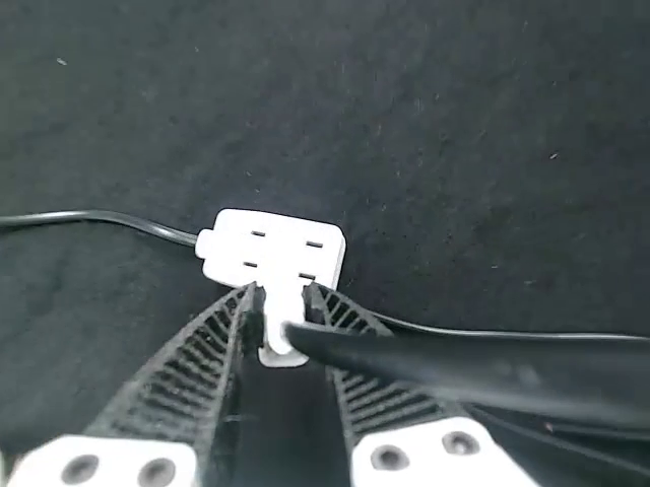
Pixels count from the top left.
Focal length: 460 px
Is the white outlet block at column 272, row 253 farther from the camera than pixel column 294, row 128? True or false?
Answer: False.
